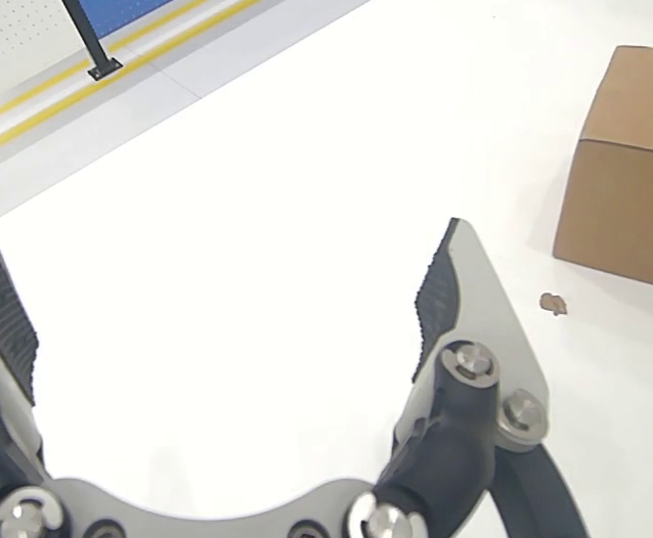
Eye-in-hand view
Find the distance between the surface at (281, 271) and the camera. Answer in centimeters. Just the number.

32.1

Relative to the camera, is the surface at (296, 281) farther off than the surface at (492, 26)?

no

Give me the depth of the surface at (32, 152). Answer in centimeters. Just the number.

159.5

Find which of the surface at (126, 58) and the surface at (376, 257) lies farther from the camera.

surface at (126, 58)

